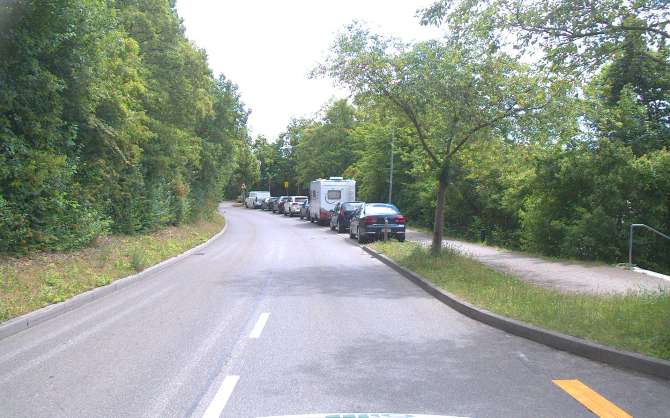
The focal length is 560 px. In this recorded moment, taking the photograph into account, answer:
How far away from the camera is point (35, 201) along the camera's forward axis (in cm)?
1106

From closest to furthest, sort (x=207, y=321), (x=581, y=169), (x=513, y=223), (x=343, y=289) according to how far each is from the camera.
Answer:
(x=207, y=321)
(x=343, y=289)
(x=581, y=169)
(x=513, y=223)

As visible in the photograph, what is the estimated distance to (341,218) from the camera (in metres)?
28.0

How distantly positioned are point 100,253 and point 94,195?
1702 mm

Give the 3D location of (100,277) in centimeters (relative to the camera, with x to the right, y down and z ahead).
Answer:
(-436, 125, 1023)

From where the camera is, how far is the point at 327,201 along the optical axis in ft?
113

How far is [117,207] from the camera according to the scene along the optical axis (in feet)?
53.6

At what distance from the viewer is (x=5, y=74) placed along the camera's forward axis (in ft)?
28.4

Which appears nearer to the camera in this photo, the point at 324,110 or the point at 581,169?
the point at 581,169

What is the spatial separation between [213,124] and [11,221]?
18516 millimetres

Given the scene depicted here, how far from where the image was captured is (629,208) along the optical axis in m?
14.5

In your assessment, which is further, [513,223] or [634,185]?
[513,223]

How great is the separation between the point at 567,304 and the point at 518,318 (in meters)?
1.10

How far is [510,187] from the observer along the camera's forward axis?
73.2 ft

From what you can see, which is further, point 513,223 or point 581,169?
point 513,223

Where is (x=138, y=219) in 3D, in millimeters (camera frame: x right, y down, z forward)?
(-6395, 436, 17818)

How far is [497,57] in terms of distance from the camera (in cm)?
695

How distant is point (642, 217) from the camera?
1467cm

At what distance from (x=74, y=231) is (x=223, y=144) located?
16.0m

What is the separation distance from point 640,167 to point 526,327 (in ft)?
29.9

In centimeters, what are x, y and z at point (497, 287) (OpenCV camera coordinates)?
(263, 130, 942)

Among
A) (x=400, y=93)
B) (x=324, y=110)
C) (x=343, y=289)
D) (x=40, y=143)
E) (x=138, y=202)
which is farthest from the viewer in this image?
(x=324, y=110)

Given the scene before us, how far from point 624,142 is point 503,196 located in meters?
7.12
